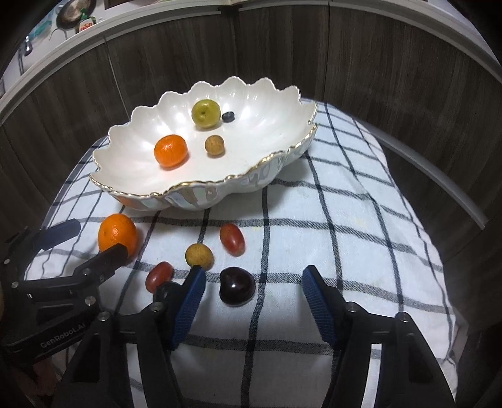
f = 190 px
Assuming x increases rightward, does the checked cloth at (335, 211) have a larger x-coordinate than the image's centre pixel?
yes

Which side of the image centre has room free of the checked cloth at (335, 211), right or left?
left

